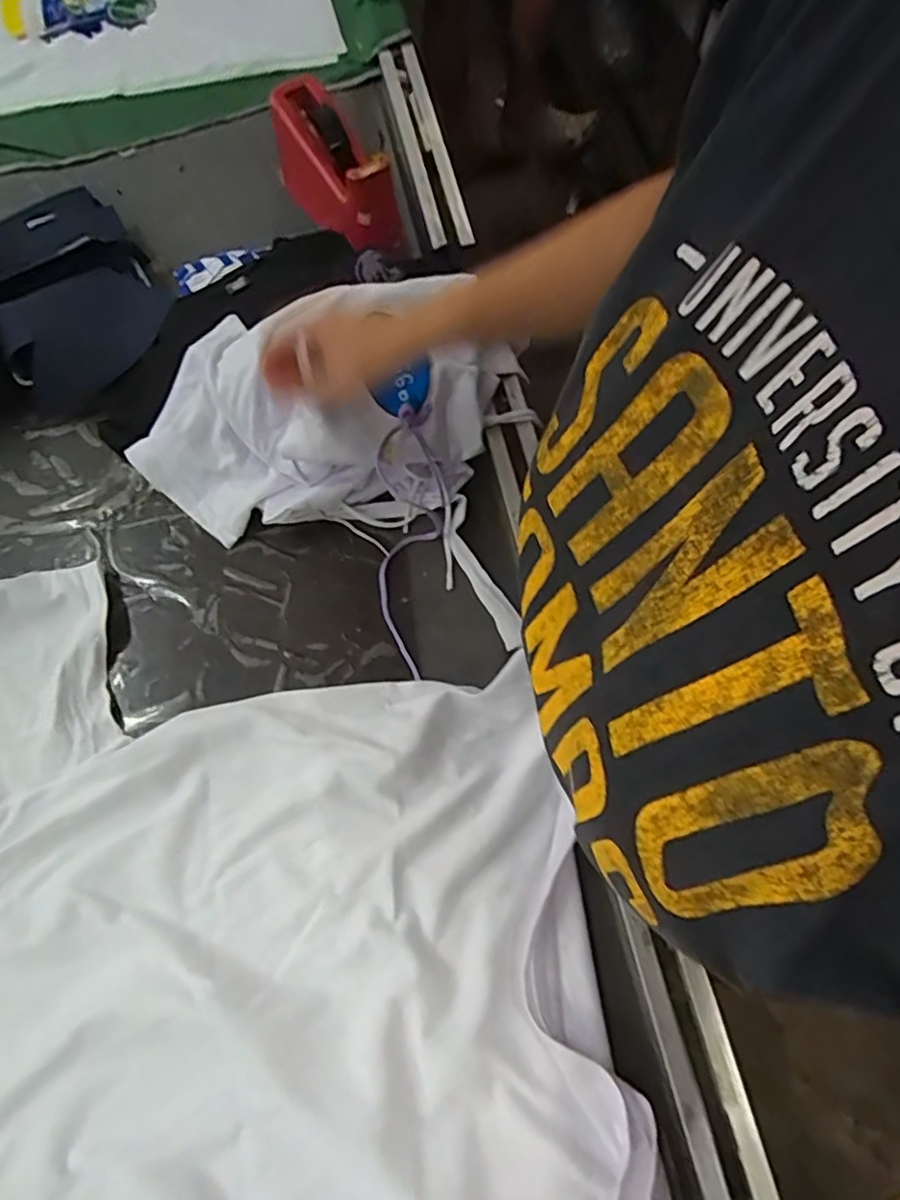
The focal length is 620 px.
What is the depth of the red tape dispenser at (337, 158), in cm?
73.4
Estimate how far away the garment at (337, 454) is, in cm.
61.3
